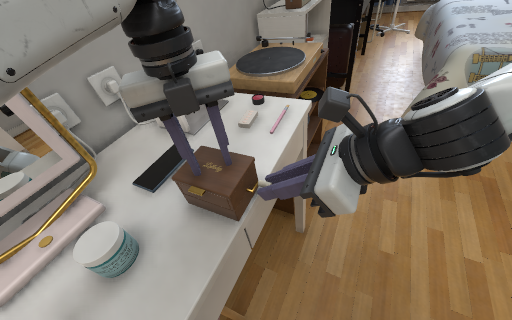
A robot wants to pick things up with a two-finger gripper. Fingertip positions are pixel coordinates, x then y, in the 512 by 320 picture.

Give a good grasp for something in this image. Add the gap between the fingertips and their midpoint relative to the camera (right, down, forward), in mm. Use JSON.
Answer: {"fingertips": [[249, 102], [267, 99]], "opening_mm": 59, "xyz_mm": [9, -188, 687]}

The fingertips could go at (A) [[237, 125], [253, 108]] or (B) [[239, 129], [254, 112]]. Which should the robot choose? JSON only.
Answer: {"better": "B", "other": "slips"}

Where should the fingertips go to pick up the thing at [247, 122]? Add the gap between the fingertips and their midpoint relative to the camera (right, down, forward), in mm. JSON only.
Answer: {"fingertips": [[235, 123], [263, 113]], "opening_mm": 87, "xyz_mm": [-19, -119, 622]}

